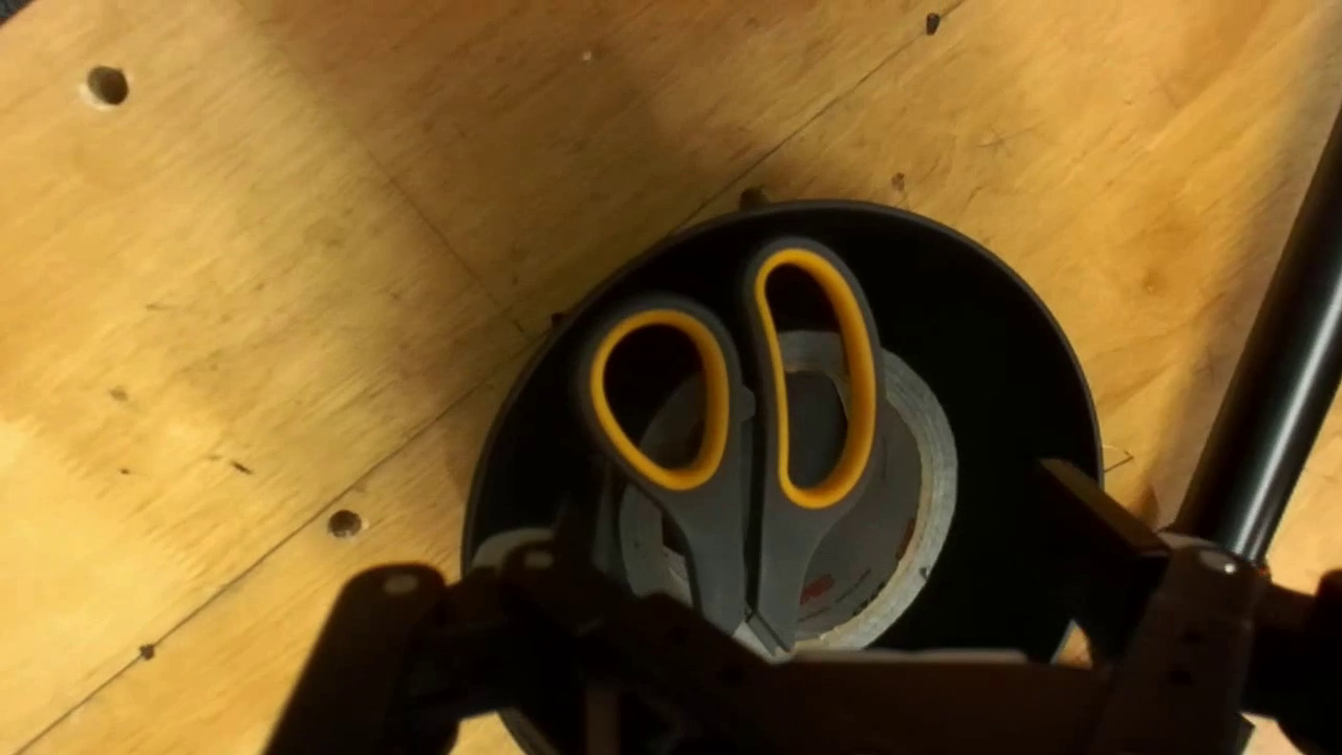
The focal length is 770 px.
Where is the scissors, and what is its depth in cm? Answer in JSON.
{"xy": [752, 520], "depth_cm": 19.1}
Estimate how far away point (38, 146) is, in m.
0.198
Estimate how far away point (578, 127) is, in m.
0.223
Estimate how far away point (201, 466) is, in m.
0.225
